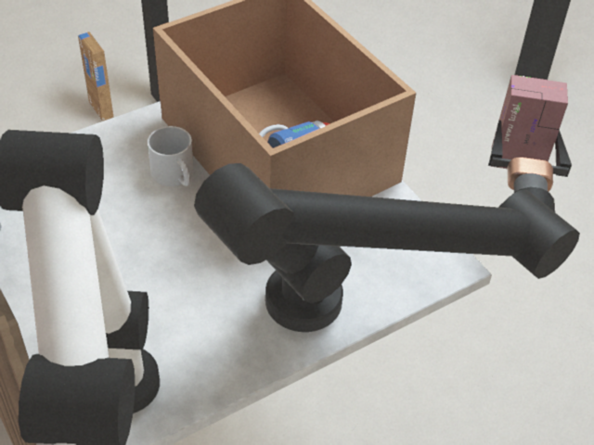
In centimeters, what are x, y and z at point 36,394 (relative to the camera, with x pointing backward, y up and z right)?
(-85.2, -15.7, -23.7)

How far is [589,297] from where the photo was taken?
8.717 feet

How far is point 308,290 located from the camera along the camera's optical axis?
57.17 inches

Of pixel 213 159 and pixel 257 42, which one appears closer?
pixel 213 159

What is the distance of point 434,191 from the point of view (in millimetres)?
2921

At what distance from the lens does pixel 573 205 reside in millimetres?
2900

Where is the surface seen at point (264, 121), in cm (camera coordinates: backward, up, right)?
(-188.0, 20.2, -6.4)

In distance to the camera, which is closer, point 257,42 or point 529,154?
point 529,154

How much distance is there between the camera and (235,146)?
1.611 meters

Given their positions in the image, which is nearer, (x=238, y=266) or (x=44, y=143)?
(x=44, y=143)

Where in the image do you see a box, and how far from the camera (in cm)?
(532, 117), 164.0 cm

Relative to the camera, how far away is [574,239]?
147.8 cm

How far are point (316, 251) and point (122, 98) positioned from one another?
189.8cm

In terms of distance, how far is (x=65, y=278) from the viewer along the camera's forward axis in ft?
2.950

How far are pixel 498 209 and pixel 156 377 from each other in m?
0.589

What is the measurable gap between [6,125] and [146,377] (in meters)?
1.866

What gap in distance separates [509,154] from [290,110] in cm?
46.0

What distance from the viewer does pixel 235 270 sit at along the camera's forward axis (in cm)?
162.2
